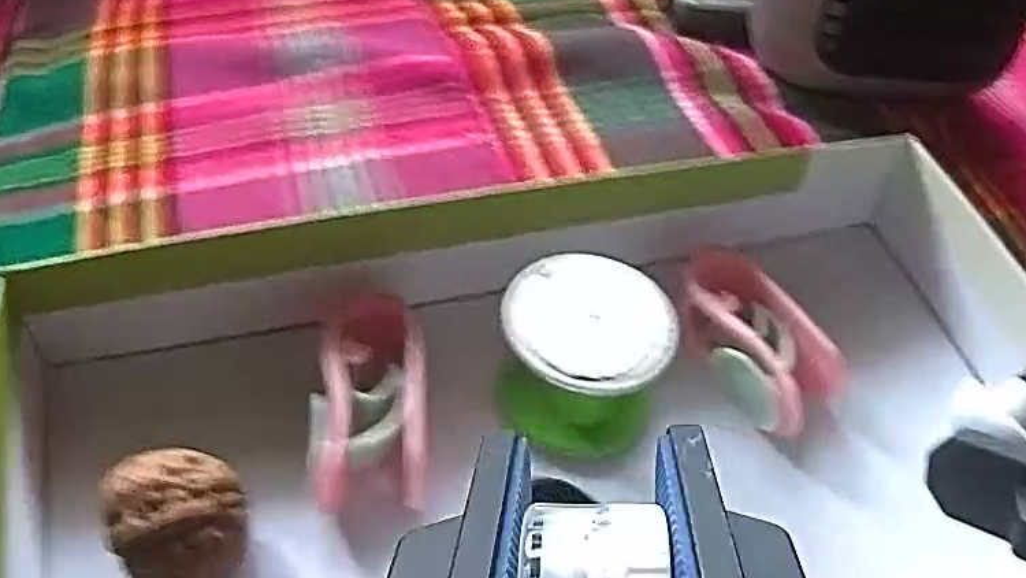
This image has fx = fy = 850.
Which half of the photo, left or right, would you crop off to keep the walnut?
right
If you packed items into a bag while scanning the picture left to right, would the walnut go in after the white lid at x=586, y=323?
no
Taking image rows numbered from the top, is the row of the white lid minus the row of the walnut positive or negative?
negative
